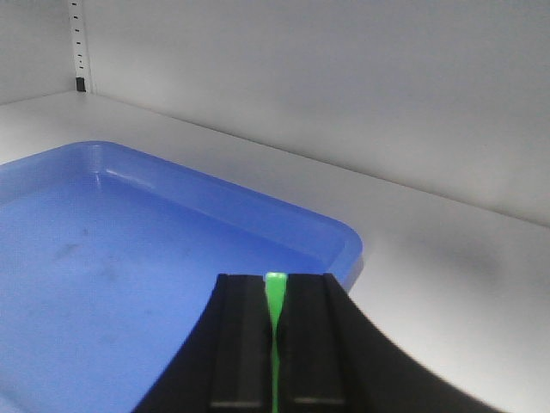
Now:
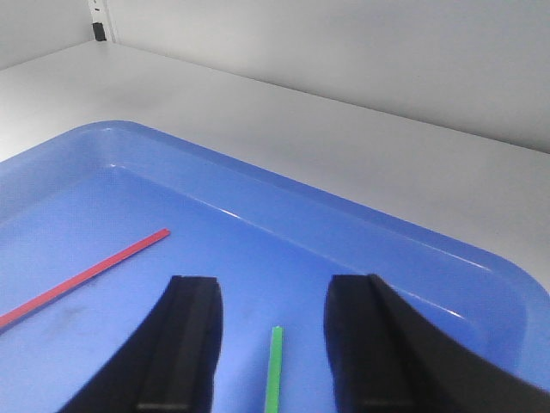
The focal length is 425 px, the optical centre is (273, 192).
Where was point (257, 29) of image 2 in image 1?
[207, 91]
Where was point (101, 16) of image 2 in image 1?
[84, 73]
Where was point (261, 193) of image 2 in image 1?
[201, 187]
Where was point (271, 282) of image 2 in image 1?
[204, 237]
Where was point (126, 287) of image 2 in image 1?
[108, 236]
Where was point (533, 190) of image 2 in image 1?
[379, 200]
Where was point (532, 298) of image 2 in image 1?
[348, 237]
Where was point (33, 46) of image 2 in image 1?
[26, 90]
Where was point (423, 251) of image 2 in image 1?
[295, 217]
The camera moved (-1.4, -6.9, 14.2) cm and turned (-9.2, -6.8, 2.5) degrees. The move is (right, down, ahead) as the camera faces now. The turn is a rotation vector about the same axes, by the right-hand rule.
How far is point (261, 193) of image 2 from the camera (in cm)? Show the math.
In image 1: (201, 187)
Lens distortion: small
Without the rotation = (201, 187) rotated by (9.2, 6.8, -2.5) degrees = (250, 121)
Disparity in y = 121 − 193 = -72 px
Pixels from centre = 121 − 192 = -71 px
Depth = (focal length × move down − pixels from centre × move ahead) ÷ disparity = (425 × (-6.9) − (-71) × 14.2) ÷ (-72) = (-2932.5 − (-1008.2)) ÷ (-72) = -1924.3 ÷ (-72) = 26.7 cm
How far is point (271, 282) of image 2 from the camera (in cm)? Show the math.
In image 1: (204, 237)
Lens distortion: small
Without the rotation = (204, 237) rotated by (9.2, 6.8, -2.5) degrees = (256, 170)
Disparity in y = 170 − 282 = -112 px
Pixels from centre = 170 − 192 = -22 px
Depth = (focal length × move down − pixels from centre × move ahead) ÷ disparity = (425 × (-6.9) − (-22) × 14.2) ÷ (-112) = (-2932.5 − (-312.4)) ÷ (-112) = -2620.1 ÷ (-112) = 23.4 cm
